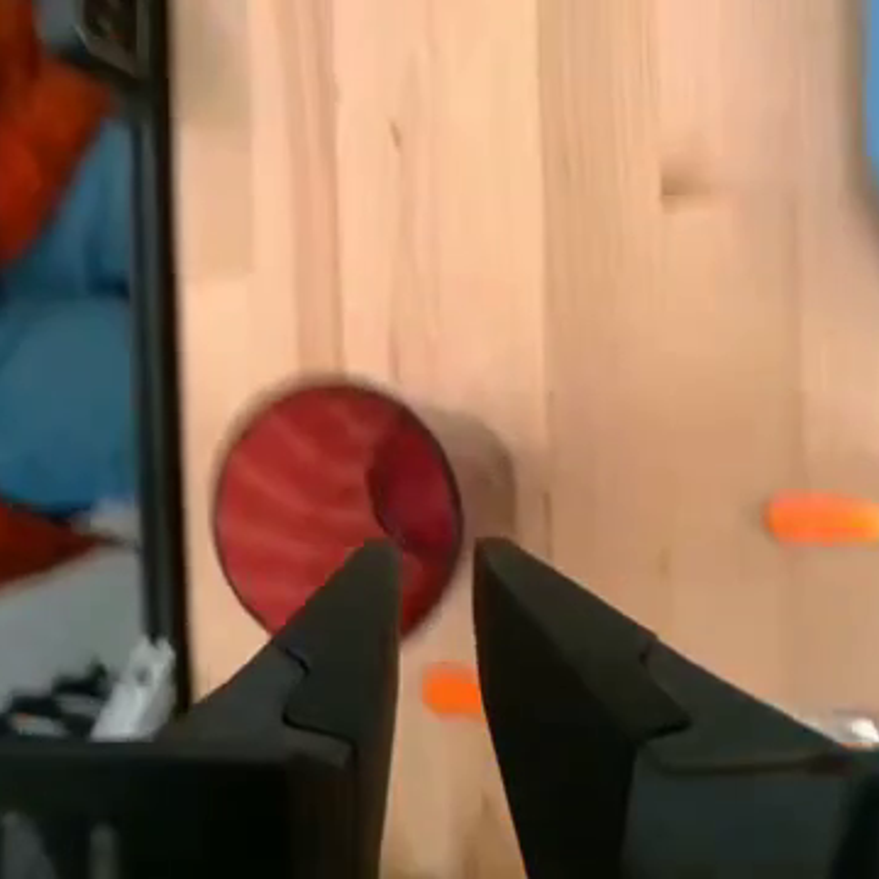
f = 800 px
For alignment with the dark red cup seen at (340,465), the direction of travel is left.
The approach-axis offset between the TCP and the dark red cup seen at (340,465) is 13 centimeters.
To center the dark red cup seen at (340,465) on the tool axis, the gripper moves 2 centimeters to the left and 4 centimeters down.
